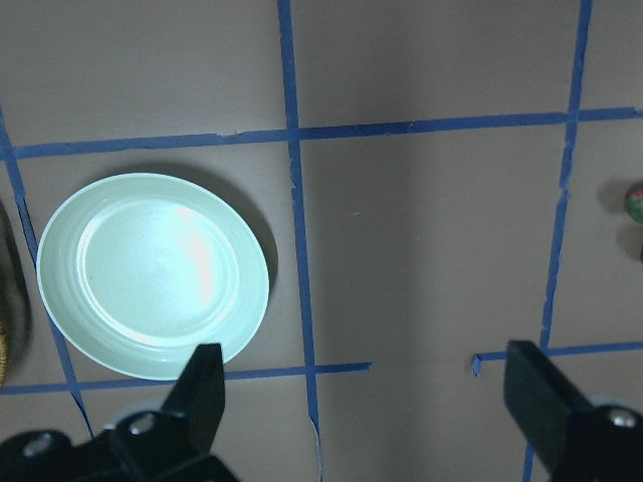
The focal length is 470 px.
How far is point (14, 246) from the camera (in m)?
0.416
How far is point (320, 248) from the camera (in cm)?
42.9
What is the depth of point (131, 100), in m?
0.379
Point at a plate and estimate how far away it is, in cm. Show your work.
Location: (153, 271)
Edge pixels: (47, 310), (255, 239)
Size in the image = sqrt((255 - 47)^2 + (310 - 239)^2) = 220 px
Physical size ≈ 19.4 cm
Depth = focal length * physical size / size in the image = 470 * 19.4 / 220 = 41.4 cm
